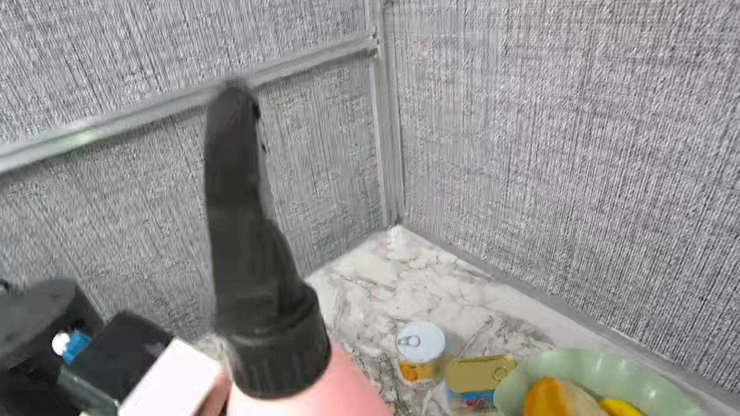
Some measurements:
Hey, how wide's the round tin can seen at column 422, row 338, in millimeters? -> 66
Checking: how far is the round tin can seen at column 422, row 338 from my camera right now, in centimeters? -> 59.7
